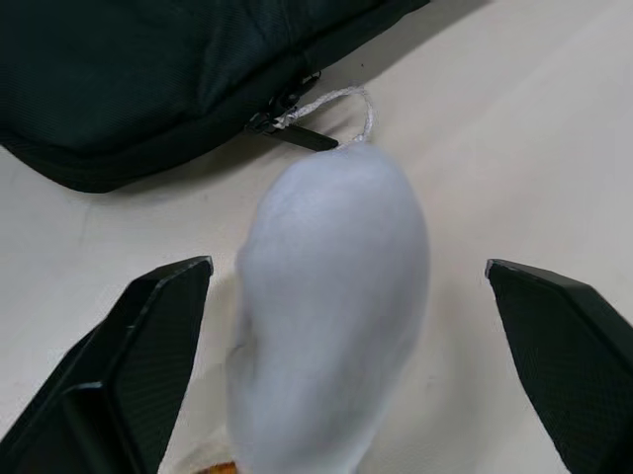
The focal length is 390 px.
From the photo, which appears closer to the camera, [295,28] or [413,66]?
[295,28]

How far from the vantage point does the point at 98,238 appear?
0.438 feet

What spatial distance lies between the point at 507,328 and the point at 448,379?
2.6 cm

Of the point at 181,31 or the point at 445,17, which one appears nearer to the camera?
the point at 181,31

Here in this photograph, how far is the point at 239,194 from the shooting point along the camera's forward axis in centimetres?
14.3

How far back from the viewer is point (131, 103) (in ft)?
0.35

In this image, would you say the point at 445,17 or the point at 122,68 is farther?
the point at 445,17

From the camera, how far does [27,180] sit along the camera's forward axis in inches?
5.34

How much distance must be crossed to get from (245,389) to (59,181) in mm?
93

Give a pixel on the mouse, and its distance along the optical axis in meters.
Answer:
(331, 297), 0.089 meters

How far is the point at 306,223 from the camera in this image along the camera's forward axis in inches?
3.64

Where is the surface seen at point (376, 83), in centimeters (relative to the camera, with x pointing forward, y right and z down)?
(15.6, 2.5, -6.1)

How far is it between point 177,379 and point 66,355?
0.073ft

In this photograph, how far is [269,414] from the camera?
0.09 metres

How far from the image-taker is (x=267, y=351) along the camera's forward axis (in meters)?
0.09

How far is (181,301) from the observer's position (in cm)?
8.3

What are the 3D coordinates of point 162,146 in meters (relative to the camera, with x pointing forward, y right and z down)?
(0.115, -0.046, -0.026)

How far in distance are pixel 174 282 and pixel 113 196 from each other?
7.6 centimetres
